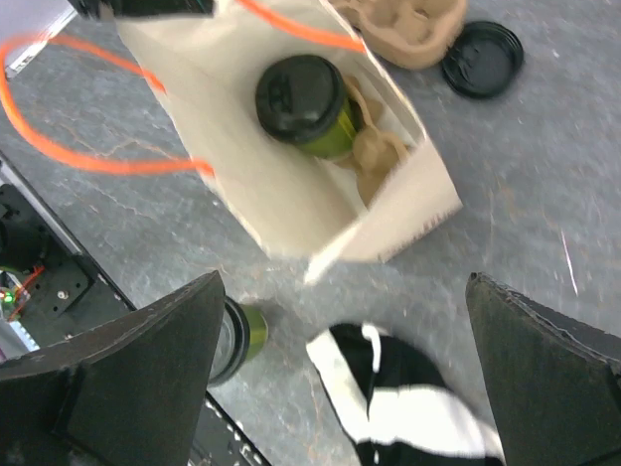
In this picture, how far from the camera is the loose black lid at (482, 60) (mm)?
I'd say 489 mm.
Range to the point at (540, 169) (mm)?
About 470 mm from the camera.
What's the straight distance from the point at (277, 268) over to the loose black lid at (482, 60) (mm)?
About 346 mm, straight-line.
Compute the depth of the point at (141, 388) in camera coordinates. [mm]
I'd estimate 93 mm.
